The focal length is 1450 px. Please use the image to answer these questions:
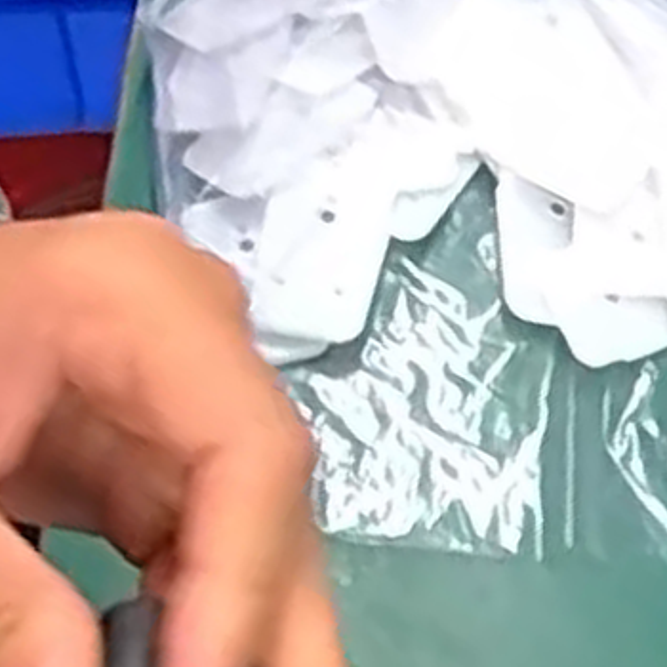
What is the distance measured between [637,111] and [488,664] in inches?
8.00

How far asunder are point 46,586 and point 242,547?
3.3 cm

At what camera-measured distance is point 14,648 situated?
22.2cm

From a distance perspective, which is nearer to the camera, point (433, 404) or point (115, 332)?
point (115, 332)

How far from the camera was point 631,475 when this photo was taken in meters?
0.480

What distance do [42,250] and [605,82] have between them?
12.95 inches

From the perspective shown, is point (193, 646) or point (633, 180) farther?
point (633, 180)

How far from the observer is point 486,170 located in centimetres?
52.5

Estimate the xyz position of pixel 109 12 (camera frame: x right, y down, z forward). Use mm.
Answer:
(-120, -171, 765)

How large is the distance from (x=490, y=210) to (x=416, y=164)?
0.033 metres

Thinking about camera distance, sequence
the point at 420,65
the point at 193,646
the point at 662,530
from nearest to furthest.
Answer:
the point at 193,646 → the point at 662,530 → the point at 420,65

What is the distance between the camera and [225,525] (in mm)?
221

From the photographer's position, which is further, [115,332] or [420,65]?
[420,65]

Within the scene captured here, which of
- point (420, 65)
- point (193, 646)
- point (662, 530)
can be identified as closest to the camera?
point (193, 646)

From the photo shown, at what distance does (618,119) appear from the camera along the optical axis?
0.520 m

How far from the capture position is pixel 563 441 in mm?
481

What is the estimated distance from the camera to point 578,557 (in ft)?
1.522

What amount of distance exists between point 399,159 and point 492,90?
0.045 meters

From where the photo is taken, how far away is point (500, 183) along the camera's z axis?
51.5 centimetres

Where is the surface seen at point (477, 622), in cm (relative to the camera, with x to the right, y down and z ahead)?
(4.4, 8.8, 45.6)

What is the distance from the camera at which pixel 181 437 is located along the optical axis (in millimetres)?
229

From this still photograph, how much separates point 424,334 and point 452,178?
0.198 ft

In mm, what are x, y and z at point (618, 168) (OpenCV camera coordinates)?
(102, -59, 511)
